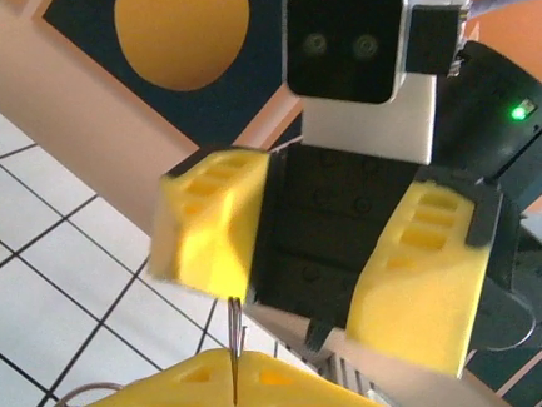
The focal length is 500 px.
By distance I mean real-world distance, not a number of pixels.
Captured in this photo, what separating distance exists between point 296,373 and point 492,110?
0.199 meters

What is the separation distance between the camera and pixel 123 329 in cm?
46.1

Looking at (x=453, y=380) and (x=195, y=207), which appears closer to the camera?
(x=195, y=207)

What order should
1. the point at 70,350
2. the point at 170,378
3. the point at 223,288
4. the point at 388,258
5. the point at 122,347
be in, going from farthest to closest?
the point at 122,347 > the point at 70,350 > the point at 223,288 > the point at 388,258 > the point at 170,378

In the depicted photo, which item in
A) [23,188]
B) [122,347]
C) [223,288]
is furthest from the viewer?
[23,188]

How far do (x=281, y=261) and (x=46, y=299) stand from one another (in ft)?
0.990

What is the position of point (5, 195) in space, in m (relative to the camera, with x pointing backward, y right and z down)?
(-0.481, -0.271, -0.007)

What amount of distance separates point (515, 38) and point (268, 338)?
479 millimetres

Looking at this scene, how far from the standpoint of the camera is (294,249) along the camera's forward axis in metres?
0.200

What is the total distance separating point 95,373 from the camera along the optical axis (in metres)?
0.397

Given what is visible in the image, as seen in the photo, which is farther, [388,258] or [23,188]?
[23,188]

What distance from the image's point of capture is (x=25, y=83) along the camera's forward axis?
2.178 feet

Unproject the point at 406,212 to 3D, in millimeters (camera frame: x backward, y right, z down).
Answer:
(-145, 38, 2)

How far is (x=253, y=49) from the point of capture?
2.098ft

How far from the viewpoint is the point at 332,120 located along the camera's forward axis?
19.3cm

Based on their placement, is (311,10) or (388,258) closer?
(388,258)

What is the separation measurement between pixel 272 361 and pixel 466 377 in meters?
0.771

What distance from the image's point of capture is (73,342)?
15.91 inches

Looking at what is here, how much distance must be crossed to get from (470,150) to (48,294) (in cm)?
35.9

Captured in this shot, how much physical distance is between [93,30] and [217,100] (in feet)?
0.628

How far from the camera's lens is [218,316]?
1.971 ft

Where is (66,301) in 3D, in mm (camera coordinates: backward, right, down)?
(-436, -186, 89)

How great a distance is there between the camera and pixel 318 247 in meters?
0.197
